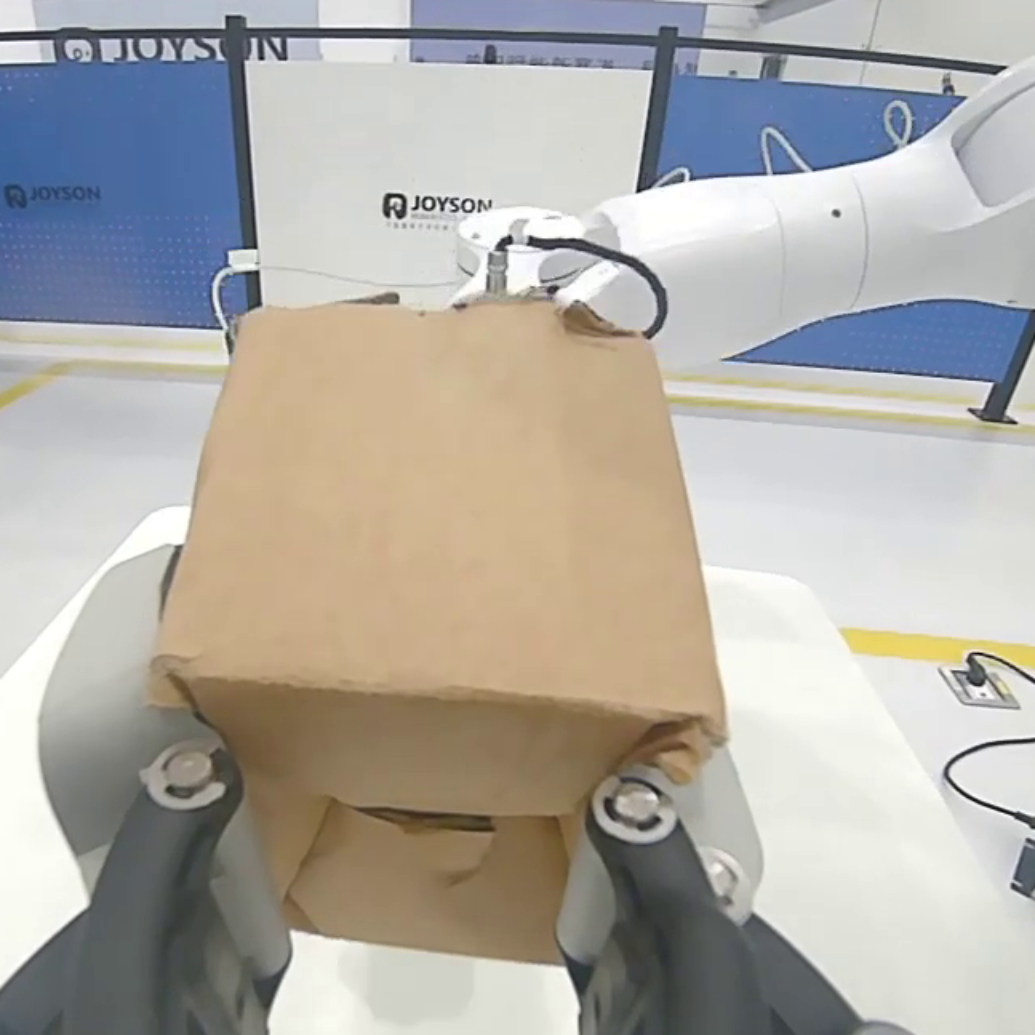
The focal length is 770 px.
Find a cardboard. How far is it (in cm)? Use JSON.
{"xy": [440, 592], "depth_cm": 9.1}
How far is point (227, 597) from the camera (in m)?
0.090
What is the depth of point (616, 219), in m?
0.401
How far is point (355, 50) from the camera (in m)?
2.775
